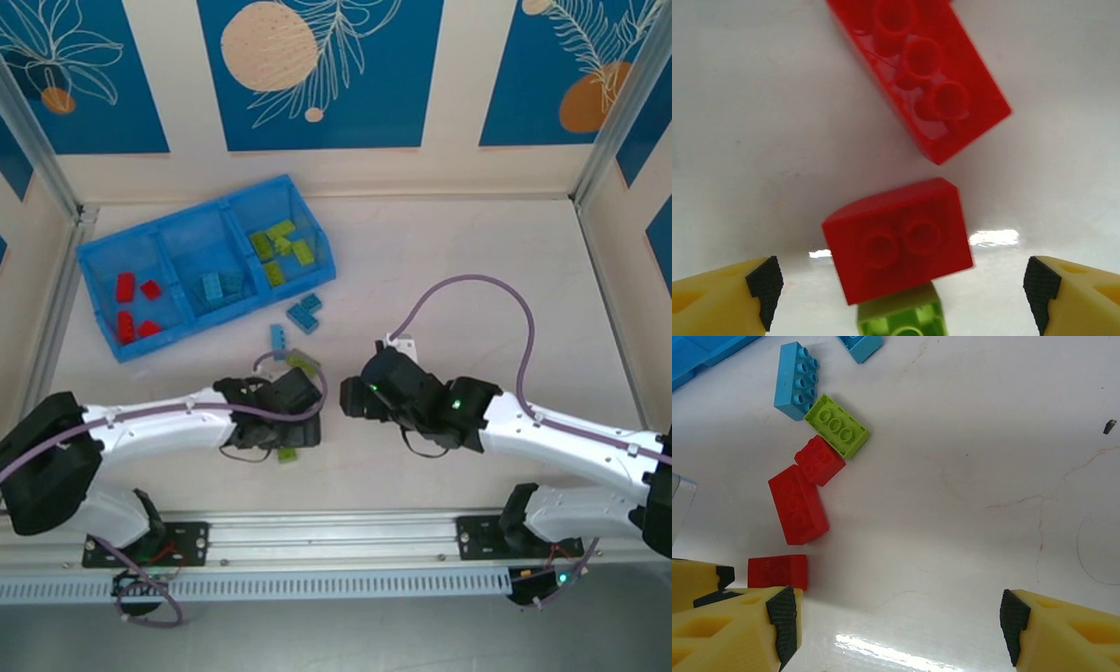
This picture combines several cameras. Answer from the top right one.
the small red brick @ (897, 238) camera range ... 9.7cm
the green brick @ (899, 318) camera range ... 10.3cm
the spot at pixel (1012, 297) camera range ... 13.1cm
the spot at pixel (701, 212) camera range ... 10.7cm
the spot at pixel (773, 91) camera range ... 10.4cm
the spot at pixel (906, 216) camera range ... 9.6cm
